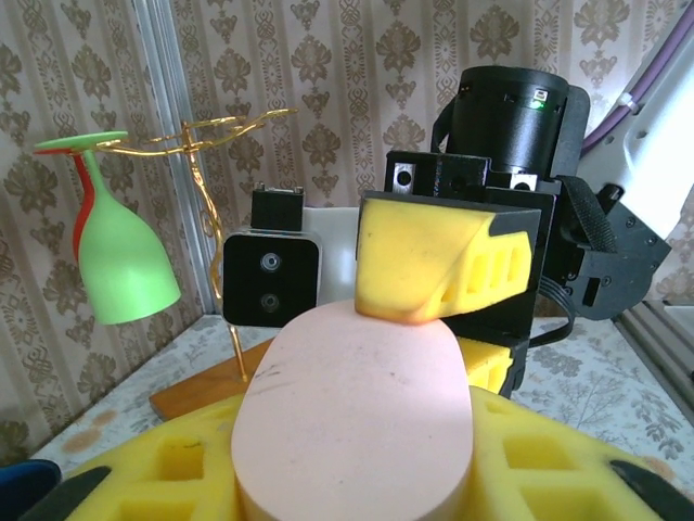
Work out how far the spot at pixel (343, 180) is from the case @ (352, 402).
My estimate is 68.2 cm.

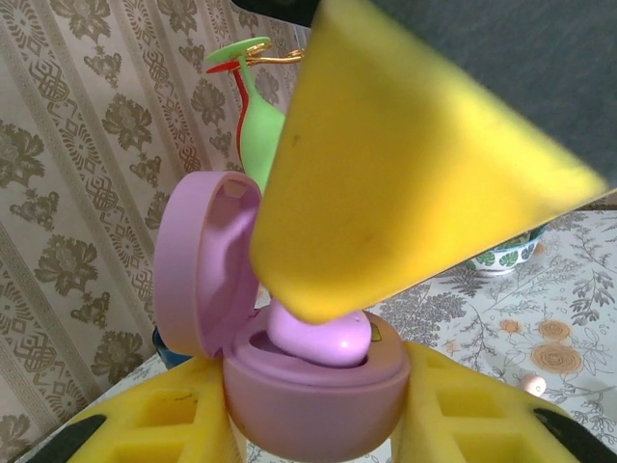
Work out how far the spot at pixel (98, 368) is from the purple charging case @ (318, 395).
My estimate is 50.9 cm.

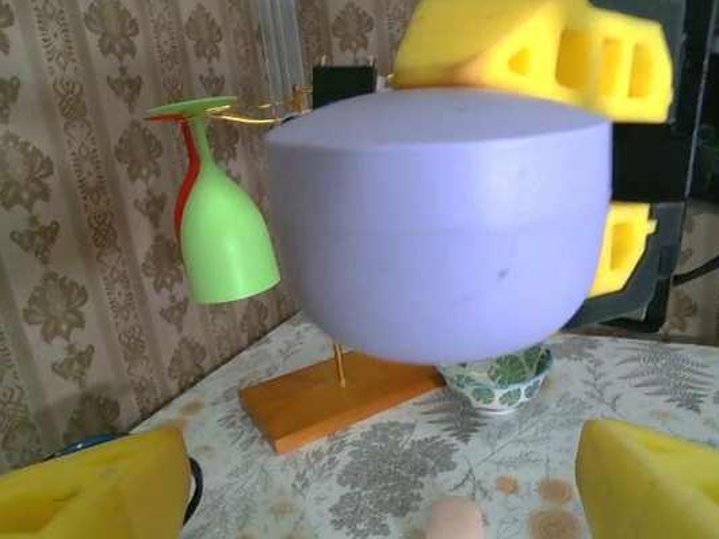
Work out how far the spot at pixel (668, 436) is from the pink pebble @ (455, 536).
My estimate is 33.3 cm.

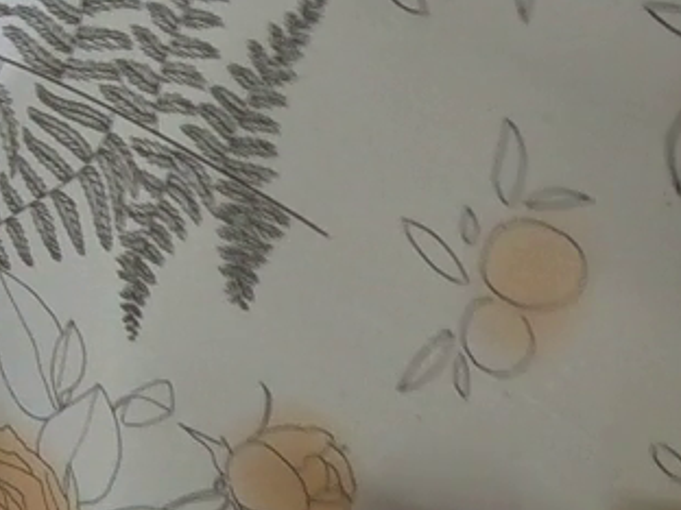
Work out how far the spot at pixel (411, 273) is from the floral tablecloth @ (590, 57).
My estimate is 3.5 cm.

